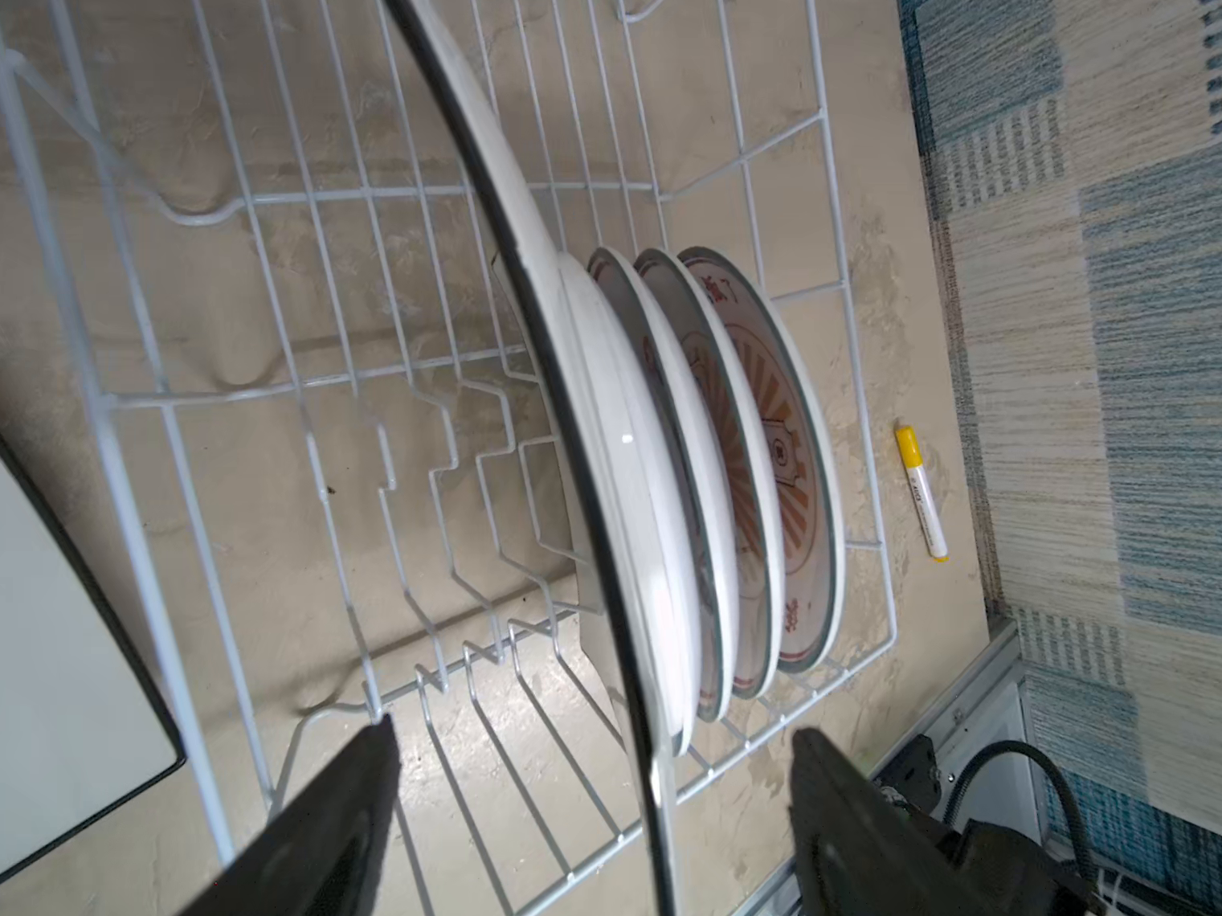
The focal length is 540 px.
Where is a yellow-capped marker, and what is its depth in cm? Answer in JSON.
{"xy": [921, 494], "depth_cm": 52.6}
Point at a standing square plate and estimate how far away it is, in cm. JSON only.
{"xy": [511, 211], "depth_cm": 8.7}
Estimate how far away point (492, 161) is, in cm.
8.6
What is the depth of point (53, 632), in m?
0.203
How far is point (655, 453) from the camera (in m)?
0.155
